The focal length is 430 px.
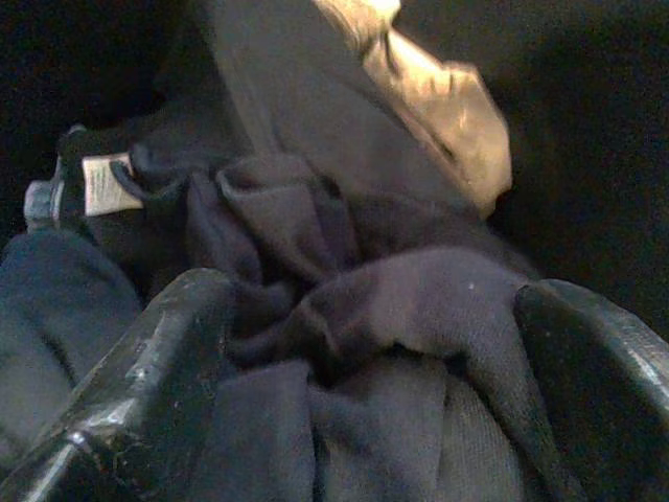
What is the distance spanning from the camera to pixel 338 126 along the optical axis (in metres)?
0.16

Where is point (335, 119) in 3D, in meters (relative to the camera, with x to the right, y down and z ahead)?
(-0.001, -0.049, 0.157)

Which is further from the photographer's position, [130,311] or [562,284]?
[130,311]

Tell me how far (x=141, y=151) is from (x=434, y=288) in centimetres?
12.1

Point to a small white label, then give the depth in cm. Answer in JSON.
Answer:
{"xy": [102, 183], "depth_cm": 16.2}

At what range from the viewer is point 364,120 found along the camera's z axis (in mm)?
157

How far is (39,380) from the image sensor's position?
0.331ft

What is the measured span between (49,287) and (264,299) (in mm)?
66

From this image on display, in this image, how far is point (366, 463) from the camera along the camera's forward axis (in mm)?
83

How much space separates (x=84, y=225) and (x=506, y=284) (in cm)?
15.1

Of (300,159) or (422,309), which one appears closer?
(422,309)

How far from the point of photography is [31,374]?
0.333 feet

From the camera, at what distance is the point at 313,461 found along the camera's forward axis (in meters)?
0.08

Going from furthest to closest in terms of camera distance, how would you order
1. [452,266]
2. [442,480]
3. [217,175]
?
[217,175] > [452,266] > [442,480]

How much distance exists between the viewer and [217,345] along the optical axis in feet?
0.28

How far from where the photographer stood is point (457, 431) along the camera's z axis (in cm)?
8.5

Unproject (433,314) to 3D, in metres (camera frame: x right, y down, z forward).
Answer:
(0.021, 0.014, 0.095)

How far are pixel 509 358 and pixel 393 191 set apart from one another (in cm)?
7.7
